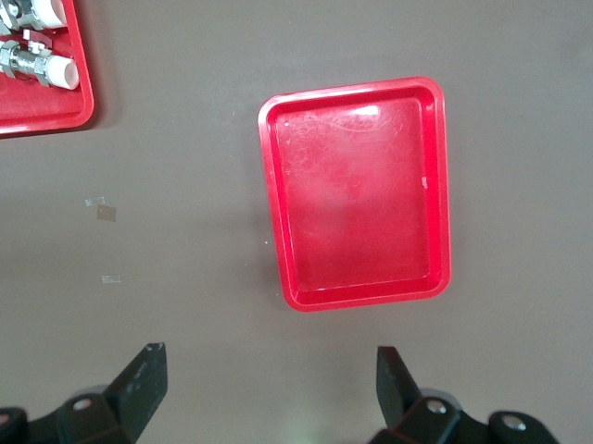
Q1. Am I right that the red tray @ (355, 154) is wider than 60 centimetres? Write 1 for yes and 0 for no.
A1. 0

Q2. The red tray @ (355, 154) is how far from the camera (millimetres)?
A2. 543 millimetres

